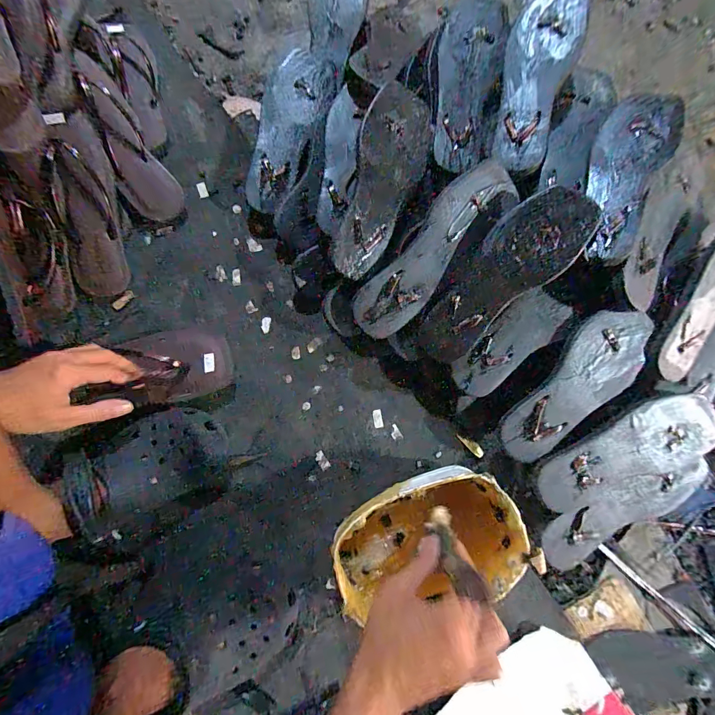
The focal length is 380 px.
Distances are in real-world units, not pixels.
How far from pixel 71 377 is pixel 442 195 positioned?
0.458 metres

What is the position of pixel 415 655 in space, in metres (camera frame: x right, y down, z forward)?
(0.046, 0.236, 0.297)

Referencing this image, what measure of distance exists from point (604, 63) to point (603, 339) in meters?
0.434

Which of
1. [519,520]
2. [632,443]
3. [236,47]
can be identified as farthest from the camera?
[236,47]

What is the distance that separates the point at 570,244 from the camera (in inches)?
16.60

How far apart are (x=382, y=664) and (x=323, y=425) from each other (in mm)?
260

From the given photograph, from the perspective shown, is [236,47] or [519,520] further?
[236,47]

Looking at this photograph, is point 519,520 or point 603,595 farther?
point 603,595

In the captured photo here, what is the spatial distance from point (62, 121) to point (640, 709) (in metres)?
0.973

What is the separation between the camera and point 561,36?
0.456 m

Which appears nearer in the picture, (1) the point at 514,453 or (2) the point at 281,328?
(1) the point at 514,453

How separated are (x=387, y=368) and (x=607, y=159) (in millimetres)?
365

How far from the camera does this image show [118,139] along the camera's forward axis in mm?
489

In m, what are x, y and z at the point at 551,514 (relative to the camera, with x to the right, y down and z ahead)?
(0.228, 0.185, 0.442)

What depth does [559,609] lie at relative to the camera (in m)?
0.456

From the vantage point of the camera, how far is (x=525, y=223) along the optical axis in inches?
17.09

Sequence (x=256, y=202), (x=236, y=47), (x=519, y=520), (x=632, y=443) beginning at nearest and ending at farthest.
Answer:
1. (x=519, y=520)
2. (x=632, y=443)
3. (x=256, y=202)
4. (x=236, y=47)

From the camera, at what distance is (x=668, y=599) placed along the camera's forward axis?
0.466 m

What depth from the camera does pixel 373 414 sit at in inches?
19.63

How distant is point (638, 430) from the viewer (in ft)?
1.440

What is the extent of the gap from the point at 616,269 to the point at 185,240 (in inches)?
21.64

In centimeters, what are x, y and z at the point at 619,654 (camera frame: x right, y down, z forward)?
(31.5, 35.6, 45.2)

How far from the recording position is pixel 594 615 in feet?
1.495
